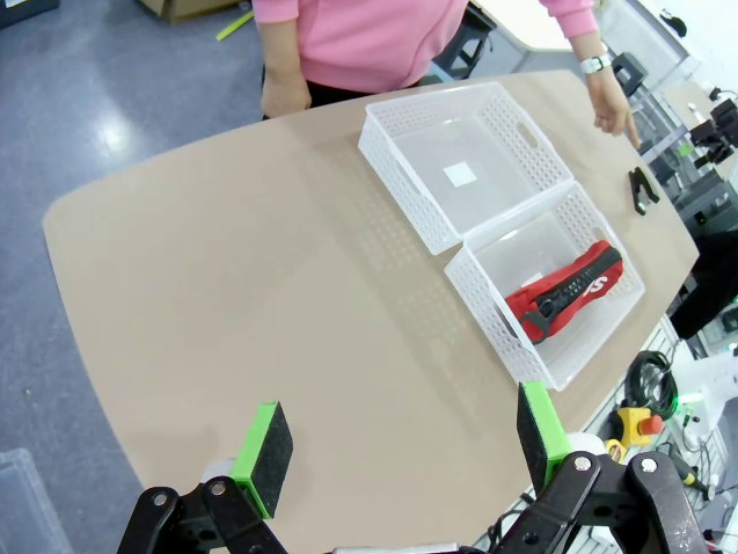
Estimate the real-world distance between the point at (146, 110) and the point at (509, 186).
That's roughly 62.7 inches.
Estimate the real-world distance between the point at (561, 240) and the point at (437, 363).
That's roughly 13.0 inches.
Estimate the real-world distance between the point at (514, 118) and the point at (324, 310).
That's roughly 18.1 inches.
